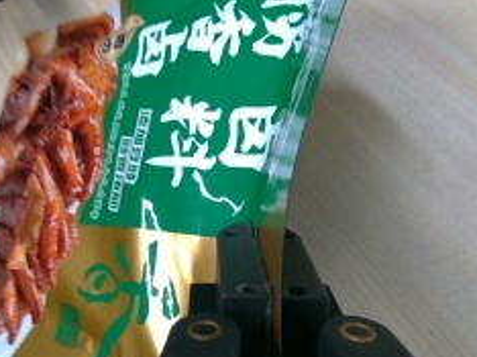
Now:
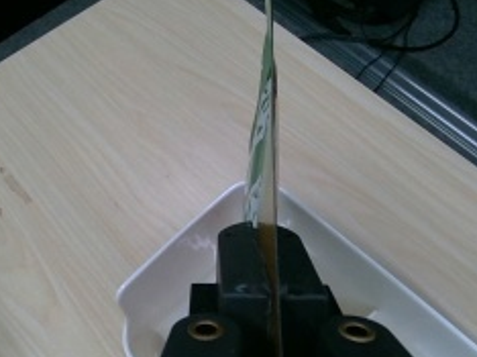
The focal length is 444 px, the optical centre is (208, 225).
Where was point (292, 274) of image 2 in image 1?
on the gripper
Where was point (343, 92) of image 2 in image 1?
out of view
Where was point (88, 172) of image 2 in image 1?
out of view
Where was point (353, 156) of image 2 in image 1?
out of view
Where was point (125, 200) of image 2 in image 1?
out of view
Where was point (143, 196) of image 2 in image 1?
out of view
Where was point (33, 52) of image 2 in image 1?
out of view
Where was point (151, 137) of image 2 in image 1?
out of view
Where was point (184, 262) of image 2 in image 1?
out of view
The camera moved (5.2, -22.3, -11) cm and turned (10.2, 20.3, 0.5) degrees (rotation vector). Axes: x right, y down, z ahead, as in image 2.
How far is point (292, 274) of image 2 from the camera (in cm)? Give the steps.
Same point in image 1: it moves with the camera, so can't triangulate
Depth: about 8.9 cm
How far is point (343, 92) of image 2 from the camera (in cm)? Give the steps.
Same point in image 1: out of view, so can't triangulate
Depth: about 42.4 cm
